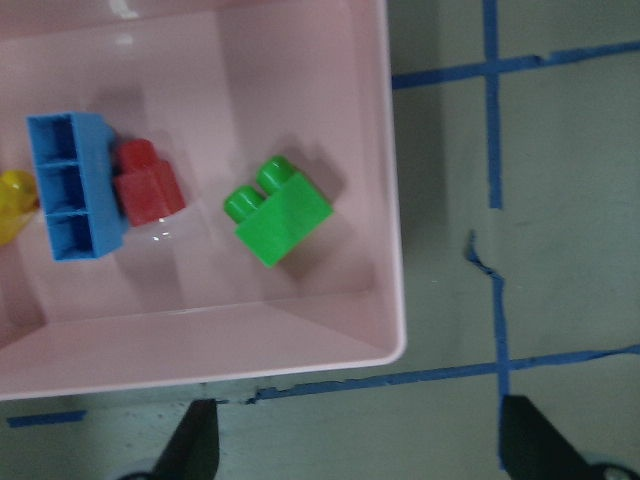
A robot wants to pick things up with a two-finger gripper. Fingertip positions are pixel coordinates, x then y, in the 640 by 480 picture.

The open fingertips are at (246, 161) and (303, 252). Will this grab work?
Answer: Yes

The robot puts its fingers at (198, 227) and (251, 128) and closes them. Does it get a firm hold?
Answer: No

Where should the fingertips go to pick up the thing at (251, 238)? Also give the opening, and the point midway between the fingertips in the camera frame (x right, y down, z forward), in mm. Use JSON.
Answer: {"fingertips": [[254, 257], [307, 159]], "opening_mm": 85, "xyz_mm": [-31, -22, 349]}

